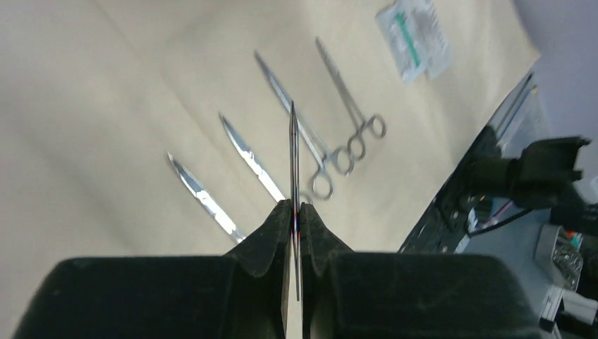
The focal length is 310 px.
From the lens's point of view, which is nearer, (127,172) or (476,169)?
(127,172)

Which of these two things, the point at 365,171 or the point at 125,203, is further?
the point at 365,171

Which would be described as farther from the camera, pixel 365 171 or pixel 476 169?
pixel 476 169

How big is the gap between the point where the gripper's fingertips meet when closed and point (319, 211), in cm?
18.2

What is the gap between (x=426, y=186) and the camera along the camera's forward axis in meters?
0.432

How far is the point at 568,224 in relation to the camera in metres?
0.681

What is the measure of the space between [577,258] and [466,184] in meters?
0.482

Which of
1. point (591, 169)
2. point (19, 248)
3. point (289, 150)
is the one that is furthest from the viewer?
point (591, 169)

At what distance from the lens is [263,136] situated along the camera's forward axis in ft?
0.944

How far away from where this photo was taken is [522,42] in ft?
1.853

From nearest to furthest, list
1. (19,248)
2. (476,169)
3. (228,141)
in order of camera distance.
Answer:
(19,248) < (228,141) < (476,169)

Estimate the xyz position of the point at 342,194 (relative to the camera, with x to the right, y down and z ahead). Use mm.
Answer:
(49, 26, 345)

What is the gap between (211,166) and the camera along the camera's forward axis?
0.855 feet

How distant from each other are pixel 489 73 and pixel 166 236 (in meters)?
0.559

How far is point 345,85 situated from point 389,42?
95 millimetres

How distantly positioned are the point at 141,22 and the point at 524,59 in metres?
0.650

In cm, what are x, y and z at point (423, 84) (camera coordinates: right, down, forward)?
(17.3, -12.0, 42.0)

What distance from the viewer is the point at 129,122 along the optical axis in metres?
0.225

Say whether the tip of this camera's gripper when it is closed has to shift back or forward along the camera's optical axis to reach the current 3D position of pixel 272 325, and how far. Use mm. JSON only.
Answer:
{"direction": "back", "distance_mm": 88}

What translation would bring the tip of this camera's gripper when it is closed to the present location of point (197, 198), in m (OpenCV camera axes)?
(-0.082, 0.005, 0.106)

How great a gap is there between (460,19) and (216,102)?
1.365ft

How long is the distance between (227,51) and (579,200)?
17.23 inches

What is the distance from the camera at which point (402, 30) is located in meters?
0.386

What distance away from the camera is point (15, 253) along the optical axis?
192mm

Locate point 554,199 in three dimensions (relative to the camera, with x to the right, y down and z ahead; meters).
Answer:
(0.321, 0.035, 0.378)

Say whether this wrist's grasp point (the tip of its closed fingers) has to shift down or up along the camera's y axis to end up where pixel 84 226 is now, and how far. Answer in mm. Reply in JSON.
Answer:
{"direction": "down", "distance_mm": 21}

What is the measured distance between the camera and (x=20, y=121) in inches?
7.54
